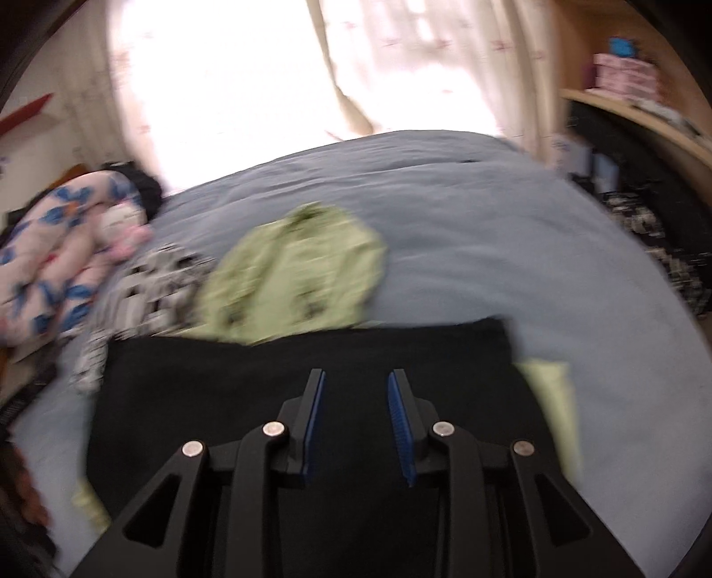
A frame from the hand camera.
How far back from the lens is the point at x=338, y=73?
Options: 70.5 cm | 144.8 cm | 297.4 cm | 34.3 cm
70.5 cm

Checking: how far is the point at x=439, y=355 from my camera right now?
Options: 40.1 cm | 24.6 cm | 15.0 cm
24.6 cm

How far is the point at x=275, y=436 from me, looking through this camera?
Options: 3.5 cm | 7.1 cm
7.1 cm

